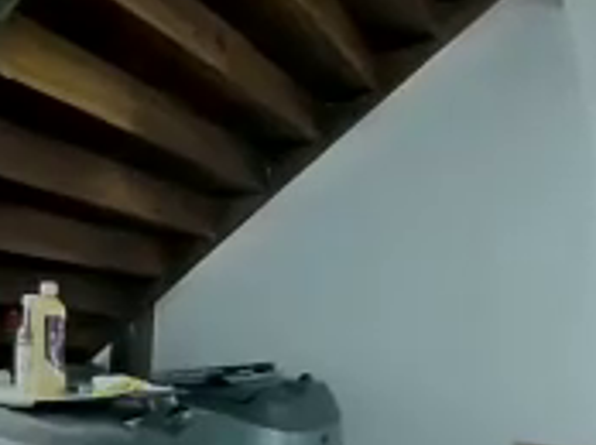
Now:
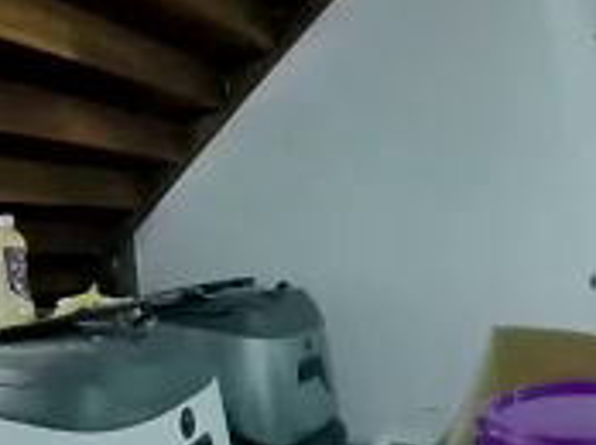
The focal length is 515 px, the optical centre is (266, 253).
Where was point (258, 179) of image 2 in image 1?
[289, 266]
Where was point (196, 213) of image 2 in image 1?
[221, 291]
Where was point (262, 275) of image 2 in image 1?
[283, 363]
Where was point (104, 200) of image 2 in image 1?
[131, 265]
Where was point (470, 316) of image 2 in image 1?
[487, 431]
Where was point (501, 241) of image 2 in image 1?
[524, 355]
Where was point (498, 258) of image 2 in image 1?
[519, 371]
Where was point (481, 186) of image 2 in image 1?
[509, 299]
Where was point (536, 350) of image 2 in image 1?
out of view
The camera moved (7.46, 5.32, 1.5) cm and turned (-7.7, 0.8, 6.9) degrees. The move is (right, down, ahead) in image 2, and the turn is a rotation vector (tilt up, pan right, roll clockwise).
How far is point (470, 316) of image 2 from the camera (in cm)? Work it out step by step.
Match in image 1: (487, 431)
Lens distortion: too large to triangulate
Depth by eye ≈ 155.6 cm
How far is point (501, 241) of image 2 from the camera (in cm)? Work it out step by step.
Match in image 1: (524, 355)
Lens distortion: too large to triangulate
Depth by eye ≈ 151.6 cm
